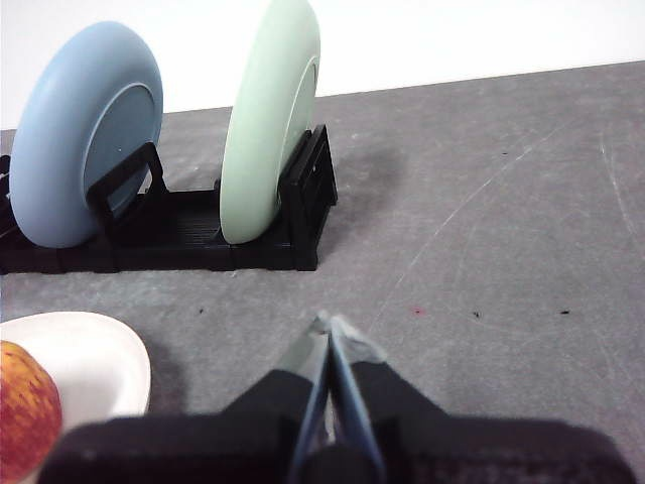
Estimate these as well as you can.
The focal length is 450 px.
Camera distance of the surface at (146, 203)? [millimeters] Return JSON.
Answer: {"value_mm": 450}
Seen from the camera, which is farther off, the surface at (611, 115) or the surface at (298, 399)? Return JSON.
Answer: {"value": "surface at (611, 115)"}
What is the distance between the camera and the surface at (97, 18)? [millimeters] Return JSON.
Answer: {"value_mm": 740}
Please report the distance between the lens and the surface at (535, 248). [millimeters] Return JSON.
Answer: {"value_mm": 341}
How far is the surface at (215, 270) from me, looking through this camera? [millimeters] Return JSON.
Answer: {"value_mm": 379}
